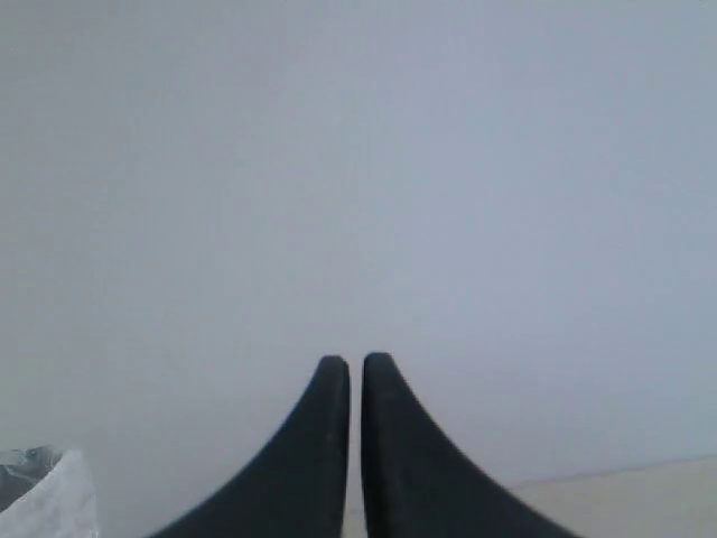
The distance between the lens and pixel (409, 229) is 621 millimetres.
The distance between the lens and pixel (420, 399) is 667 millimetres.
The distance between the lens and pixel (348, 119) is 601 millimetres.
